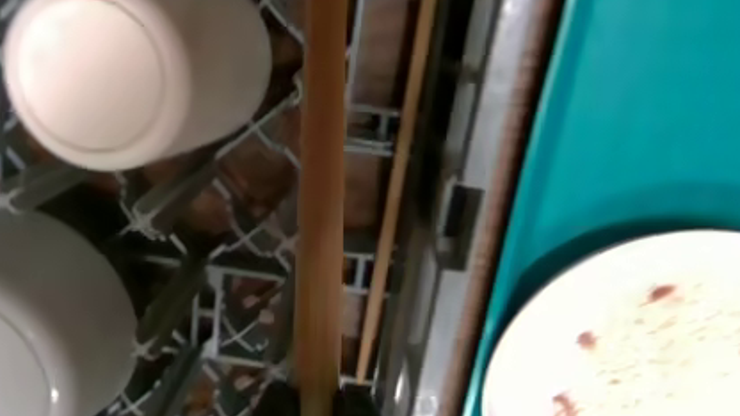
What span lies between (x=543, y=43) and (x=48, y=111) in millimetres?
207

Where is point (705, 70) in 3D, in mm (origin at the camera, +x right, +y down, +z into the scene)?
(149, -62, 271)

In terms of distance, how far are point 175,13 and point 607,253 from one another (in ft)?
0.734

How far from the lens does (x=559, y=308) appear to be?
0.298m

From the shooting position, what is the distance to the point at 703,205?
0.292 meters

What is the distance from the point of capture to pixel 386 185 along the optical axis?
0.276m

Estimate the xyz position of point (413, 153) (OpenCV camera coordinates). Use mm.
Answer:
(19, -24, 264)

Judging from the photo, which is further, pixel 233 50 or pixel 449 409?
pixel 449 409

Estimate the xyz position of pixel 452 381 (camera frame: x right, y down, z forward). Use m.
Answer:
(0.045, 0.096, 0.325)

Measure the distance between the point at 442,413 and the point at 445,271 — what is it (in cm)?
16.7

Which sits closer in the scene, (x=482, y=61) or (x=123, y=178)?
(x=482, y=61)

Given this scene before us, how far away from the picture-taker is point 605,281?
0.294m

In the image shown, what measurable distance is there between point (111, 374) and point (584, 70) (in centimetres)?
25.2

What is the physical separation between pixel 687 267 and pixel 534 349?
8.2 centimetres

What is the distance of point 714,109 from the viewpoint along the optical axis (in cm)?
27.7

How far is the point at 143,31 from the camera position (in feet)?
0.503

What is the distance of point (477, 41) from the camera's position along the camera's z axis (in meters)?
0.202

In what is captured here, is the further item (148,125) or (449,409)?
(449,409)

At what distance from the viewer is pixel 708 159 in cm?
28.4

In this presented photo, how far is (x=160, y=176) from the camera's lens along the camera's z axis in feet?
0.905

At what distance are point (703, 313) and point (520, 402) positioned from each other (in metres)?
0.100

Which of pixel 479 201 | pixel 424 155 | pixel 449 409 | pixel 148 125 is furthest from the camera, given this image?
pixel 449 409

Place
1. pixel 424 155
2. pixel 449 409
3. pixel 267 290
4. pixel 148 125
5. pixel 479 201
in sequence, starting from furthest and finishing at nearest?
pixel 449 409, pixel 267 290, pixel 424 155, pixel 479 201, pixel 148 125
